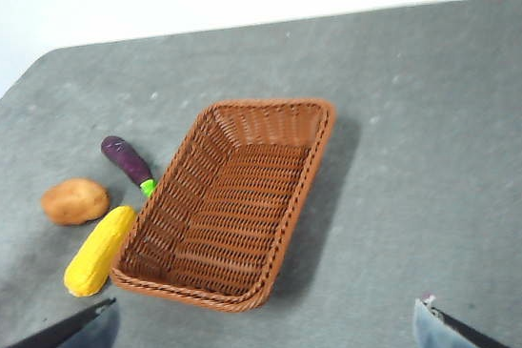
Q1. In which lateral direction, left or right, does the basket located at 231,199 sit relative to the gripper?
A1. left

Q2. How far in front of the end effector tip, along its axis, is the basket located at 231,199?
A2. 41.7 centimetres

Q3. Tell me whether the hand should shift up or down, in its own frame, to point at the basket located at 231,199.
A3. down

